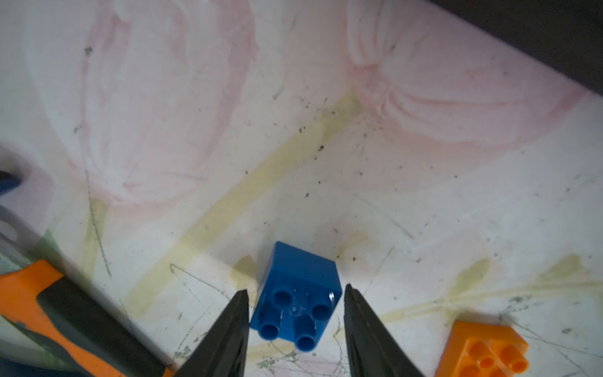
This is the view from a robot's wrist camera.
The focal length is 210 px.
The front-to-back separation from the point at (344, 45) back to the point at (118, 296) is 3.0 cm.
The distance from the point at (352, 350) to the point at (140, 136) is 12.2 cm.
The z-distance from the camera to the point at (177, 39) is 8.1 cm.
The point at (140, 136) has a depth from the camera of 9.1 cm.
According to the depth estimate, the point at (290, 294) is 8.1 cm from the camera.
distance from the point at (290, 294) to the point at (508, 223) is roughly 10.5 cm
